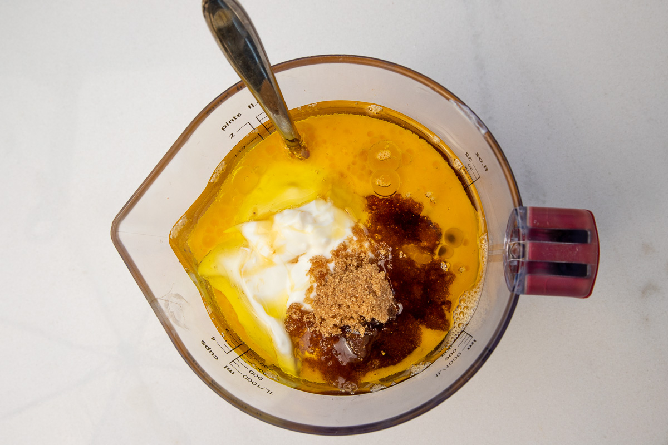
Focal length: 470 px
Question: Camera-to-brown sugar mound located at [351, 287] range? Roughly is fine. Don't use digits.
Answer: One hundred seventy-nine millimetres.

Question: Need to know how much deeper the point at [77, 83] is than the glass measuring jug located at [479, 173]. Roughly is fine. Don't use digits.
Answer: Thirty-five millimetres.

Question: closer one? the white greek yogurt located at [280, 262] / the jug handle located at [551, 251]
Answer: The jug handle.

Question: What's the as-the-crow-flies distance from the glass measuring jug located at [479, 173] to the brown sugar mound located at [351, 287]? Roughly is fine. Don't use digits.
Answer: Seventy millimetres.

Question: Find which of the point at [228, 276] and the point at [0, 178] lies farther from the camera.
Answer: The point at [0, 178].

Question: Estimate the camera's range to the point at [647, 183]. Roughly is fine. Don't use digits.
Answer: Two hundred seven millimetres.

